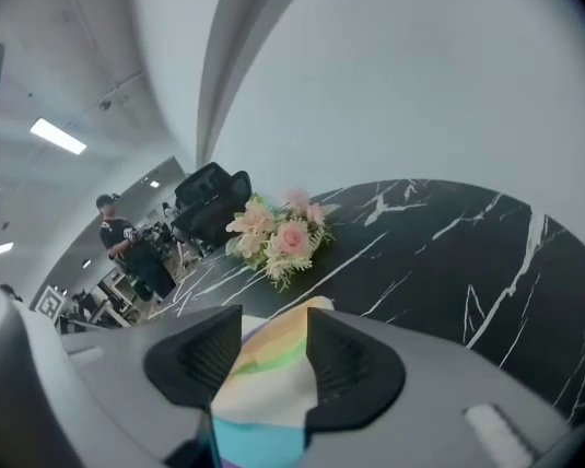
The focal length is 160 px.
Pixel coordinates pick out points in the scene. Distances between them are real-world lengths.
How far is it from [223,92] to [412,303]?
138.4 centimetres

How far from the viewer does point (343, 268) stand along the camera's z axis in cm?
20.4

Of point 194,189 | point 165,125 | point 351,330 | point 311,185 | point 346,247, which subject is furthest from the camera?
point 165,125

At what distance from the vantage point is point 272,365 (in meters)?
0.132

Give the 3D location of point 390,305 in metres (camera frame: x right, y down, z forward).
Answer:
(0.092, 0.067, 0.138)

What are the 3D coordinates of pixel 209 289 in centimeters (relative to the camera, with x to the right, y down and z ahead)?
(-18.1, 12.4, 32.7)

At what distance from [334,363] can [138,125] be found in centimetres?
457.8

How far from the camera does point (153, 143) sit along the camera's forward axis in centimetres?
258.8

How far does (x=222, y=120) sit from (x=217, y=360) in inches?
61.90

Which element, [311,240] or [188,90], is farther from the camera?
[188,90]

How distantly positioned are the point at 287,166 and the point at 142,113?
360.8cm

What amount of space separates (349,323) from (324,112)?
28.08 inches

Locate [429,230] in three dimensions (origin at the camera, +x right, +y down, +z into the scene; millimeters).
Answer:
(168, -3, 174)

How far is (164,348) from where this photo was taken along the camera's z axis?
45 mm

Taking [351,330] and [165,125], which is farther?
[165,125]

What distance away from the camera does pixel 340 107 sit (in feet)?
1.630

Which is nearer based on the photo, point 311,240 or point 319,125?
point 311,240

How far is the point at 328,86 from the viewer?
1.513 ft

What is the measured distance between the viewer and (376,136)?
487 millimetres

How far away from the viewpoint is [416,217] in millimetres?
201

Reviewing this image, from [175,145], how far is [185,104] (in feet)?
8.595

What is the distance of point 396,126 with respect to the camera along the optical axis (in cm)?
41.6

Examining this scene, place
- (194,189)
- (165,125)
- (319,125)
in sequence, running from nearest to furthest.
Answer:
(319,125)
(194,189)
(165,125)
